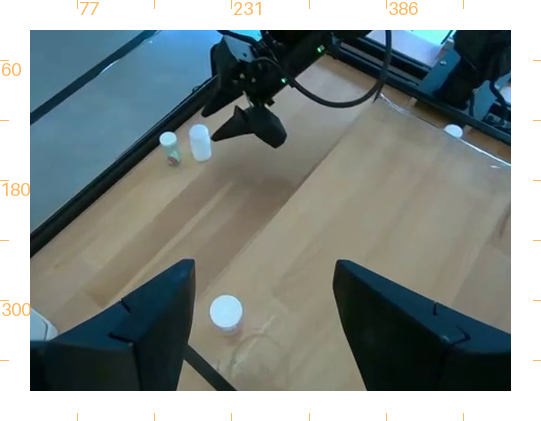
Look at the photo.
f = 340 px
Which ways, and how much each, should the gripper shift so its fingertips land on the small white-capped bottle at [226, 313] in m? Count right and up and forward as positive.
(-0.016, -0.107, 0.135)
